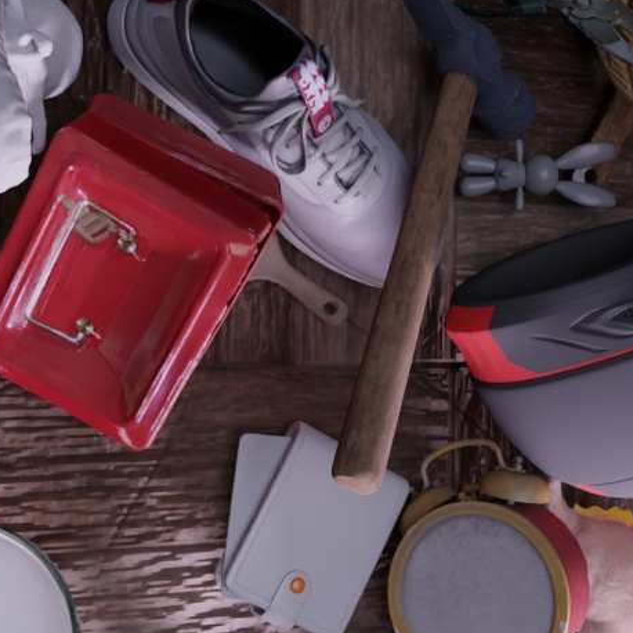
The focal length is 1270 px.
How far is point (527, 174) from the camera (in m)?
0.86
